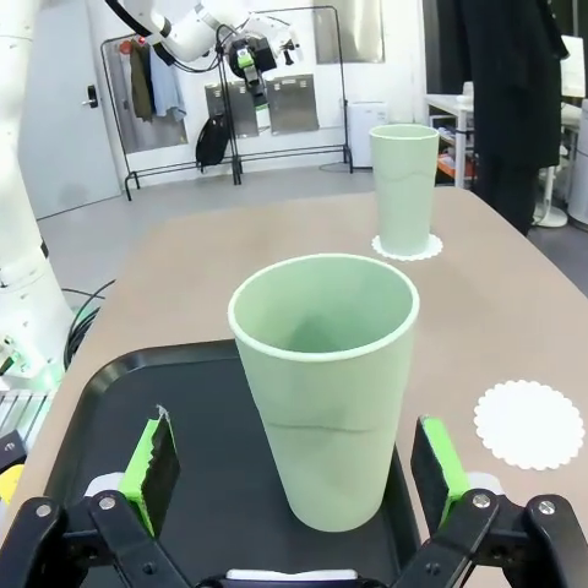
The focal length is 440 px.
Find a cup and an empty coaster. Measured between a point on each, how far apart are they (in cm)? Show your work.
Cup: pixel (324, 381), depth ≈ 17.0 cm
Empty coaster: pixel (528, 423), depth ≈ 31.0 cm
Gap across the image ≈ 18.8 cm
Depth gap = 31.0 − 17.0 = 14.0 cm
Straight-line distance = √(gap across the image² + depth gap²) = √(18.8² + 14.0²) = 23.4 cm
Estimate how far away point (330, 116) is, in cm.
365.4
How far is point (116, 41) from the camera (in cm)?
316.6
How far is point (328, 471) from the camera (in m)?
0.213
